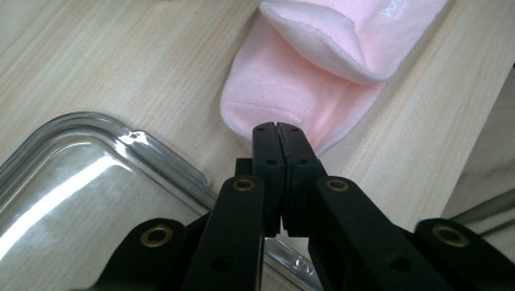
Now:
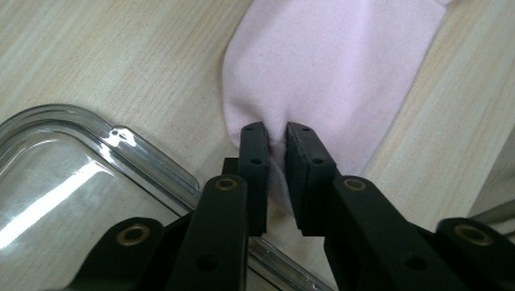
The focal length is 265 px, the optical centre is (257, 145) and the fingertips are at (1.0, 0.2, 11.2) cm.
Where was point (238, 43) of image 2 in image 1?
[241, 59]
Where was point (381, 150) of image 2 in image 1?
[365, 151]
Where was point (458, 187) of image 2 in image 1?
[435, 182]
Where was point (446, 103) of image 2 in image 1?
[421, 109]
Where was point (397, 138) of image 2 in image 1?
[380, 140]
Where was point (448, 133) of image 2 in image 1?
[425, 135]
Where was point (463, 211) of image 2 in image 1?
[440, 204]
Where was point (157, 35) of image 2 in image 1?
[170, 53]
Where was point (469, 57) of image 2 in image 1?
[440, 70]
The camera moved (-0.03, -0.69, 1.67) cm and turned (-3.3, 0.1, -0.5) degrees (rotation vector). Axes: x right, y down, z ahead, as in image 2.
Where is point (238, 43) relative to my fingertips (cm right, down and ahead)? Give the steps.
Match in image 1: (241, 59)
Lens distortion: small
With the camera's turn undone = (241, 59) rotated by (3.3, -0.1, 0.5) degrees = (241, 42)
Parallax in x = 241 - 238 = 3 px, too small to triangulate
Depth by eye ≈ 10.7 cm
Right of the camera = (x - centre x) · depth / focal length = (238 - 257) · 10.7 / 265 = -0.8 cm
Down from the camera = (y - centre y) · depth / focal length = (43 - 145) · 10.7 / 265 = -4.1 cm
From the fingertips = (right, down, depth) - fingertips = (-0.8, -4.1, 10.7) - (1.0, 0.2, 11.2) = (-1.8, -4.3, -0.5) cm
Between the fingers? no
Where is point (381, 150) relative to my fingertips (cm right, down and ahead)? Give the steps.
Match in image 1: (365, 151)
Lens distortion: small, but the point shifts too little to triangulate reliably
Depth by eye ≈ 11.5 cm
Right of the camera = (x - centre x) · depth / focal length = (381 - 257) · 11.5 / 265 = 5.4 cm
Down from the camera = (y - centre y) · depth / focal length = (150 - 145) · 11.5 / 265 = 0.2 cm
From the fingertips = (right, down, depth) - fingertips = (5.4, 0.2, 11.5) - (1.0, 0.2, 11.2) = (4.4, 0.0, 0.3) cm
Between the fingers? maybe
